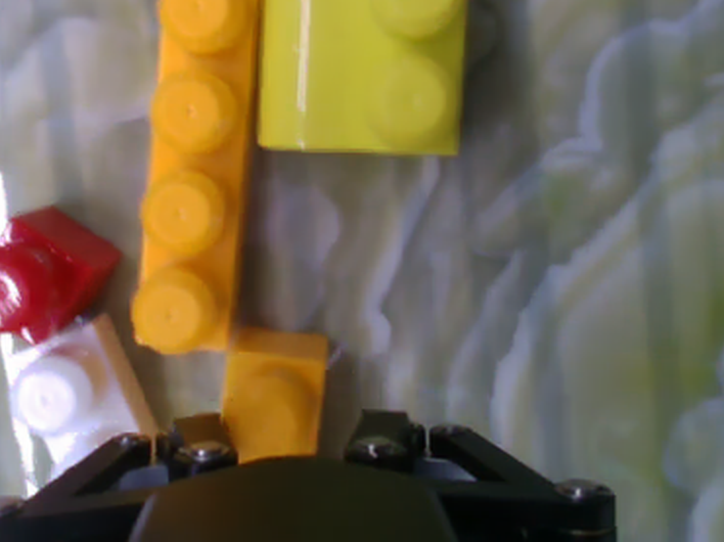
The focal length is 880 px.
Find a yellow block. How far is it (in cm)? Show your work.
Pixel: (208, 6)
Edges: (152, 156), (247, 164)
Span in the image = √((247 − 152)² + (164 − 156)²) = 95 px
True span ≈ 3.0 cm
Depth = focal length × true span / span in the image = 880 × 3.0 / 95 = 27.8 cm
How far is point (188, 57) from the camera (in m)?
0.275
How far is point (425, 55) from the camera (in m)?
0.257
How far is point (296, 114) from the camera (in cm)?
27.0
